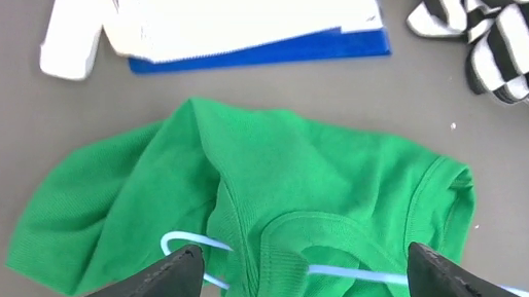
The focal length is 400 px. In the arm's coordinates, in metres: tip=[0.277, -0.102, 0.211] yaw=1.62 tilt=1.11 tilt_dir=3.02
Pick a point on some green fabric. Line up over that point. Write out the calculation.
Green fabric: at (218, 150)
Spot straight below the gripper: (263, 264)
Gap right in the image ≈ -0.022 m
Gap up in the image ≈ 0.073 m
Image right, in the arm's axes = (cos(yaw), sin(yaw)) = (cos(1.62), sin(1.62)) = (-0.049, 0.999)
Image up, in the arm's axes = (-sin(yaw), cos(yaw)) = (-0.999, -0.049)
Move = gap right · image right + gap up · image up = -0.022 · (-0.049, 0.999) + 0.073 · (-0.999, -0.049) = (-0.072, -0.026) m
Goal = tip + move = (0.277, -0.102) + (-0.072, -0.026) = (0.205, -0.128) m
Distance to move = √((-0.072)² + (-0.026)²) = 0.077 m
Already lined up (within 0.02 m)? 0.077 ≥ 0.02, so no
